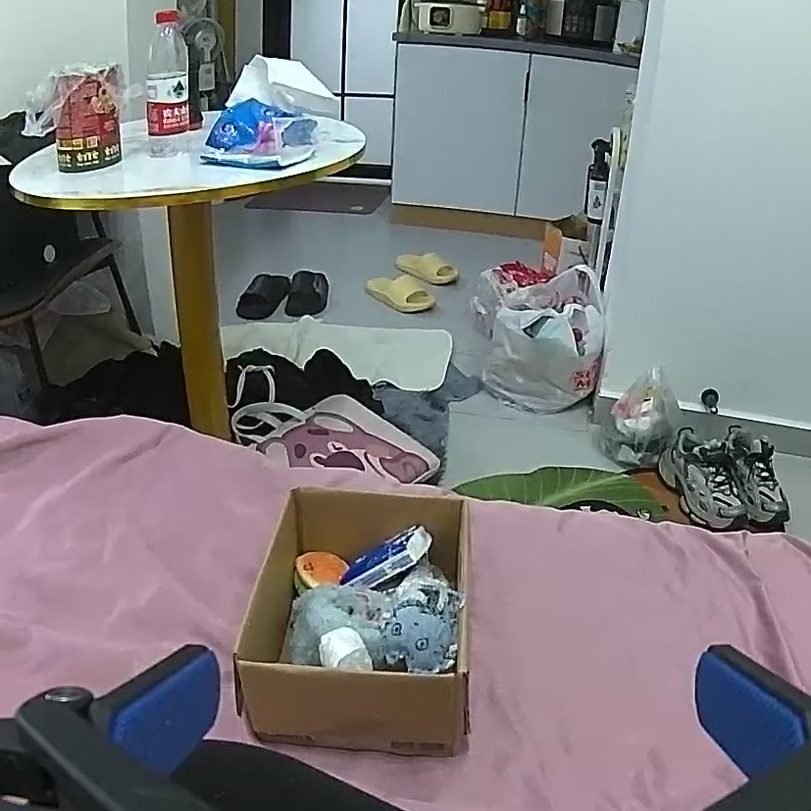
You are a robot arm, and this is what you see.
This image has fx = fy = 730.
What's the white plastic bag located at <546, 338>'s width?
Answer: Close to 25.2 centimetres.
Distance from the cardboard box located at <284, 702> to the pink bedspread located at <28, 560>?
Answer: About 34.7 centimetres, straight-line.
